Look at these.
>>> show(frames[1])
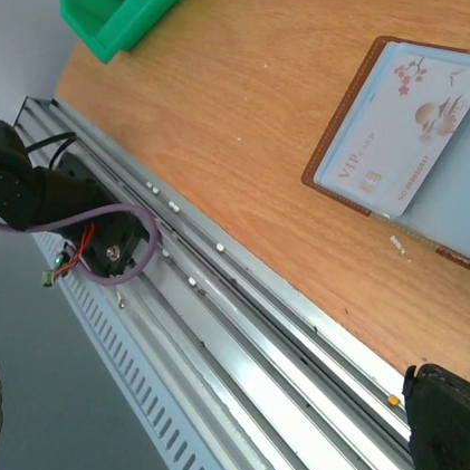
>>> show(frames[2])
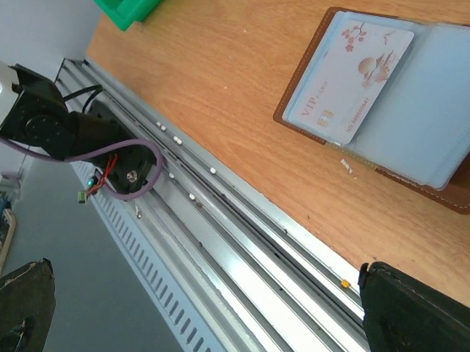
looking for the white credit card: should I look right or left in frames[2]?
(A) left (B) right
B
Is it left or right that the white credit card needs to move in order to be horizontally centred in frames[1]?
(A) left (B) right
A
